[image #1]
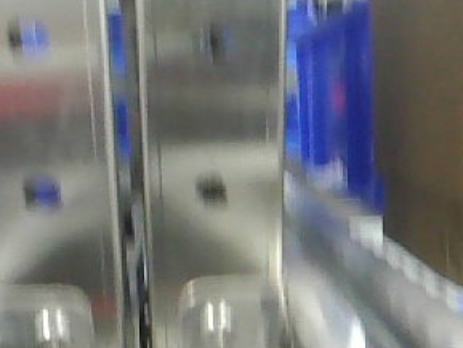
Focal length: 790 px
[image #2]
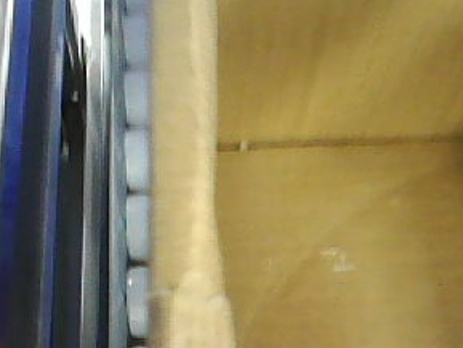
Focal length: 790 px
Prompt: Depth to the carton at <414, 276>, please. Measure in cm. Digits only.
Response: 31.9

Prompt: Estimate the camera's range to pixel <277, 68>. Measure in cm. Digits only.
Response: 30.3

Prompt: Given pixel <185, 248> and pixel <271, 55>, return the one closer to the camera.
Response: pixel <185, 248>

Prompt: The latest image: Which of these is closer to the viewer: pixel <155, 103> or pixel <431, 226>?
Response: pixel <155, 103>

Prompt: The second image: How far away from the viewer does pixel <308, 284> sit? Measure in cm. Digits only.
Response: 31.5

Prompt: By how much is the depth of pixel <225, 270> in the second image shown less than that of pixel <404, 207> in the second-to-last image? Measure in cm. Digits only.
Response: 16.0

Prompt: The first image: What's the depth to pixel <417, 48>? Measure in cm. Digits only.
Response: 44.5

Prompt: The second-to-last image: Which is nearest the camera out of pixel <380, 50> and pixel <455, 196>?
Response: pixel <455, 196>

